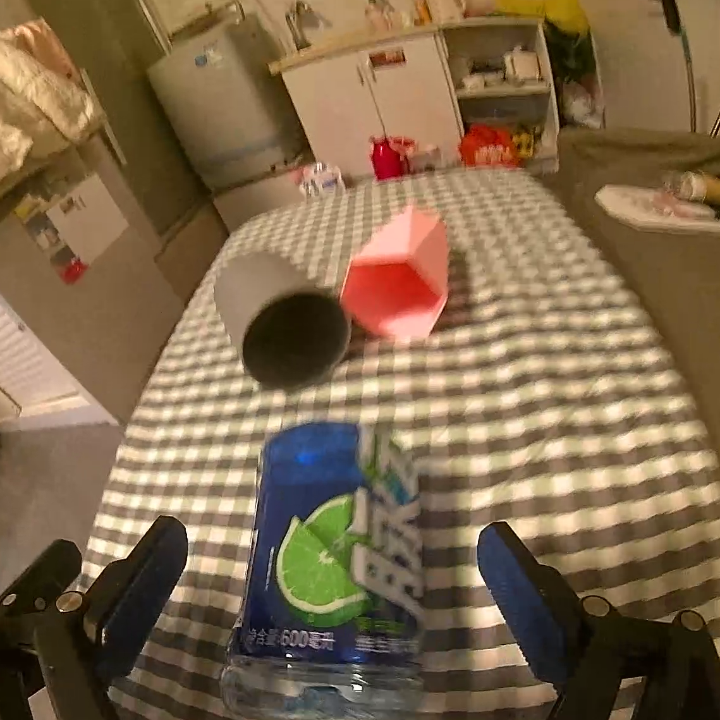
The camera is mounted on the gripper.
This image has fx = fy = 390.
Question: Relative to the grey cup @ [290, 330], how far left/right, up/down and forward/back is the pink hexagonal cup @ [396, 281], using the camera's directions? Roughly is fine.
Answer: right by 7 cm, then up by 2 cm, then back by 4 cm

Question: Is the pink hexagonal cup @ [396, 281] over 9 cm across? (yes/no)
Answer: no

